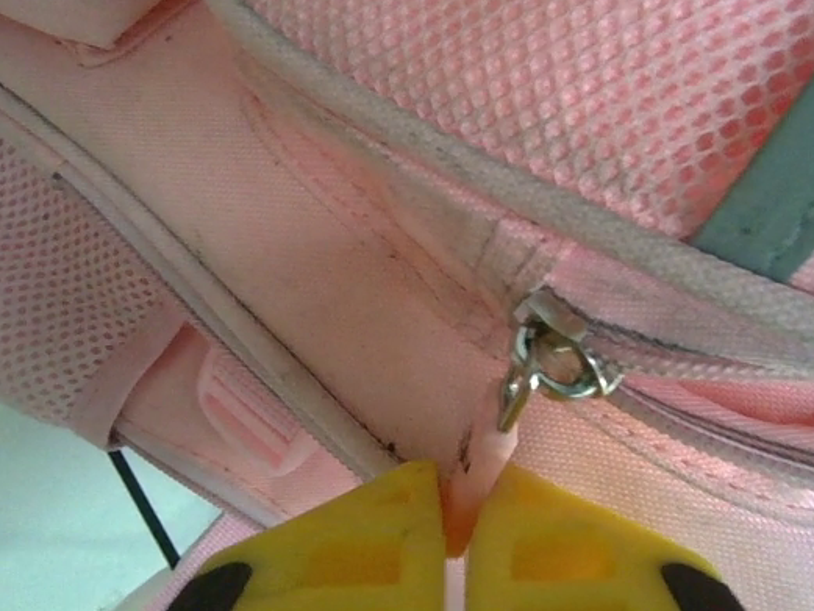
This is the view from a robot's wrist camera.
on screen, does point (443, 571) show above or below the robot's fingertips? below
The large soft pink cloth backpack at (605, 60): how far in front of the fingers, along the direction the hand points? 6 millimeters
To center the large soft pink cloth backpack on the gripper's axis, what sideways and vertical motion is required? 18 millimeters right, 63 millimeters up
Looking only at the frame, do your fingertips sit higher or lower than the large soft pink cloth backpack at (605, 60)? lower
